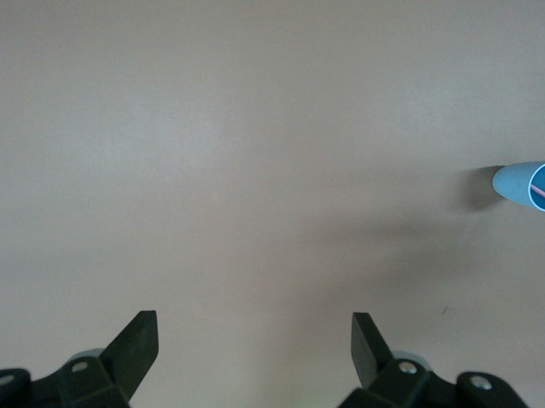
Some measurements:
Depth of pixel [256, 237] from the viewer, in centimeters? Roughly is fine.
61 centimeters.

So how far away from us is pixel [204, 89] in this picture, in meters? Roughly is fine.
0.56 meters.

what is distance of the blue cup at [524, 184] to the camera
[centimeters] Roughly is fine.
50 centimeters.

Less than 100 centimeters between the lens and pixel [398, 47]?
Yes.

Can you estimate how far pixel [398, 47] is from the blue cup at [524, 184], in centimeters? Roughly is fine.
30 centimeters.

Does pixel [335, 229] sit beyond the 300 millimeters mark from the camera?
Yes.

